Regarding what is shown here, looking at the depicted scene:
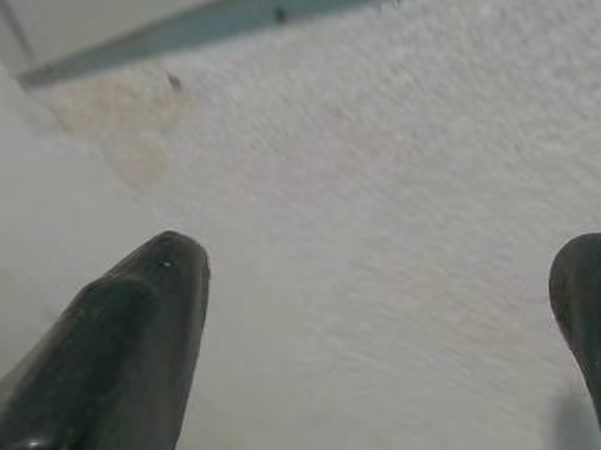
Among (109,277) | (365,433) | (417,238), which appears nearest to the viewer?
(109,277)

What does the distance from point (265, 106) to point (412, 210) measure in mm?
51

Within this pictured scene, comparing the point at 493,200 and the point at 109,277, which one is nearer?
the point at 109,277

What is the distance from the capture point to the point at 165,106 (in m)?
0.20

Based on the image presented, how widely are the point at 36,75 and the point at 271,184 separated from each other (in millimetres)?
108

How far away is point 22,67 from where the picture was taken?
0.761 ft

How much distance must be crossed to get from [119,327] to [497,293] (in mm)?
122

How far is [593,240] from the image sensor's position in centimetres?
10.3

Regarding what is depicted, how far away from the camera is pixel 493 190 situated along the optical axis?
14.2 centimetres

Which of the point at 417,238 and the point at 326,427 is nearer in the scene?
the point at 417,238

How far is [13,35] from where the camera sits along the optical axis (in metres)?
0.22

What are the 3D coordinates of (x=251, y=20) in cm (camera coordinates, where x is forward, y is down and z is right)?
(15.0, -5.1, -1.2)

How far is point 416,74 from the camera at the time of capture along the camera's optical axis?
0.13 meters

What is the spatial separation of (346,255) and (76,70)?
4.55 inches

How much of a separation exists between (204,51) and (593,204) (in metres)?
0.11

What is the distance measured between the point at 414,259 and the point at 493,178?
0.04 metres

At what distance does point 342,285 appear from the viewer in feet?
0.68

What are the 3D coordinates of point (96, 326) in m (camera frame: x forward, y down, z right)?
(0.068, 0.011, -0.023)

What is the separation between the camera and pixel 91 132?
0.24 meters

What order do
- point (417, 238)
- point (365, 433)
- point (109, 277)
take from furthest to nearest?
1. point (365, 433)
2. point (417, 238)
3. point (109, 277)

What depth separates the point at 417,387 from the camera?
0.22m

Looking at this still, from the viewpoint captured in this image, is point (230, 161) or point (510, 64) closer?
point (510, 64)

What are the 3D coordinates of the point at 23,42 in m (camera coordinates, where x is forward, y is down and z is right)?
(0.218, -0.066, -0.099)
